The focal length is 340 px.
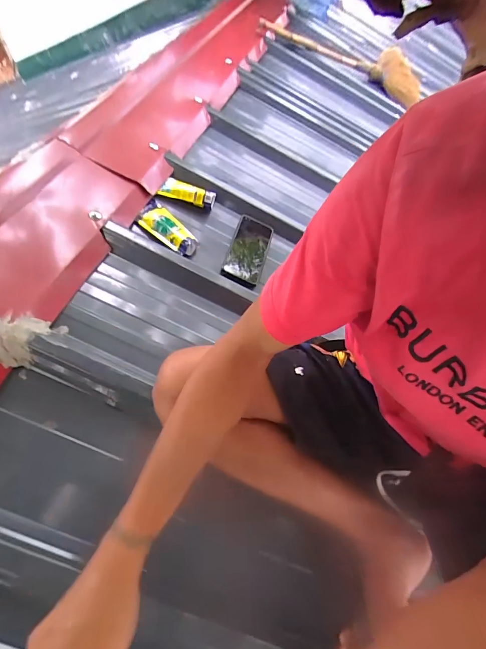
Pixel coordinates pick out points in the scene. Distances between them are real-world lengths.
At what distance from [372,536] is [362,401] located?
187 millimetres

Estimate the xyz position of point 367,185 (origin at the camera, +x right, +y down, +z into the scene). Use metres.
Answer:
(0.081, -0.090, 0.224)

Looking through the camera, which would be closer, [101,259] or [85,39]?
[101,259]

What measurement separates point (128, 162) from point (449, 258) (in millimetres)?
685

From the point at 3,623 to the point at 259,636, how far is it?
0.288 meters

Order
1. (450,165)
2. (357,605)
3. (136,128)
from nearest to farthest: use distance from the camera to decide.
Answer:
(450,165) → (357,605) → (136,128)

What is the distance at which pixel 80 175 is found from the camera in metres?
0.650

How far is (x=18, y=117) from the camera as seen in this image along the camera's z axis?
1.167 m

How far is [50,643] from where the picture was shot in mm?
251

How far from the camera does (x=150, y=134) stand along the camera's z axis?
0.893 metres

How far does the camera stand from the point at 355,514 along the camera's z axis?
1.568 feet

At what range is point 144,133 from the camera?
0.884m

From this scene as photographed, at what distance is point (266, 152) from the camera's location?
95.2 cm

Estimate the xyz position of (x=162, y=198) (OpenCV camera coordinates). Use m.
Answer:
(-0.168, -0.263, 0.719)

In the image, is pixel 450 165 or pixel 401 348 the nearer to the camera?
pixel 450 165

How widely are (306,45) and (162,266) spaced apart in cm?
126.3

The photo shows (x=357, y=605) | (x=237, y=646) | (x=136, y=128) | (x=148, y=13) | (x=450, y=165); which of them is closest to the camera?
(x=450, y=165)

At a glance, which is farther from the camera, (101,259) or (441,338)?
(101,259)

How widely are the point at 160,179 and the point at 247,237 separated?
22.5 centimetres

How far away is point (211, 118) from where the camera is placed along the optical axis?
0.901m

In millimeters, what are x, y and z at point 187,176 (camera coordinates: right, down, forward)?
(-125, -334, 777)

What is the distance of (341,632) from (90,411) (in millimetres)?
448

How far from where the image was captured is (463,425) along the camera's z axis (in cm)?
32.4
